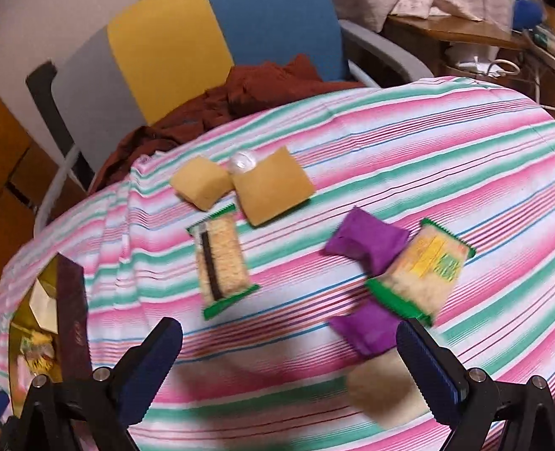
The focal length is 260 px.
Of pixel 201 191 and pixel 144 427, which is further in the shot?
pixel 201 191

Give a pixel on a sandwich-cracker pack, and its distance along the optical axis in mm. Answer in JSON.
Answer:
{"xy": [221, 263], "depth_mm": 237}

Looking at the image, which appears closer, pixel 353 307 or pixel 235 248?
pixel 353 307

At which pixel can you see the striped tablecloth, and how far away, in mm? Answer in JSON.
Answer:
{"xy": [478, 167], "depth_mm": 237}

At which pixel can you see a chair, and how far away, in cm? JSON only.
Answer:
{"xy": [214, 29], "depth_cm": 62.9}

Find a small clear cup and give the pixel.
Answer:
(242, 162)

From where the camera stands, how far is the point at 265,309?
220 millimetres

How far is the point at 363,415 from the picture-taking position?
0.478 feet

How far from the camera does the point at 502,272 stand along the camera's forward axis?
0.556 ft

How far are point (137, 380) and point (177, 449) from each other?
184 mm

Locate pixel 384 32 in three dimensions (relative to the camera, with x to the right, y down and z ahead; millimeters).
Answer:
(357, -680, 651)

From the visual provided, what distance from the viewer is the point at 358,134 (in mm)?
310

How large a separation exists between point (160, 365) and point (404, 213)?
9.43 inches

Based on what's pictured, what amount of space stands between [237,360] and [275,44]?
0.858m

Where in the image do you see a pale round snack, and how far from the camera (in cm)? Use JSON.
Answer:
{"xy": [385, 393], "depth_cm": 12.8}

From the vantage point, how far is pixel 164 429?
168mm

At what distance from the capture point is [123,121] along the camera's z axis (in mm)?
802

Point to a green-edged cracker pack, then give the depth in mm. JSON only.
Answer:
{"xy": [428, 272], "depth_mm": 157}

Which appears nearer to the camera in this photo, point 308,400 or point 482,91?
point 308,400

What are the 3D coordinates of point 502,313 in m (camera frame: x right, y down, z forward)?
(0.197, 0.073, 0.150)

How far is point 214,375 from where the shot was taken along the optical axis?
194 mm

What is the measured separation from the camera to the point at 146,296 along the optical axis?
0.248 m
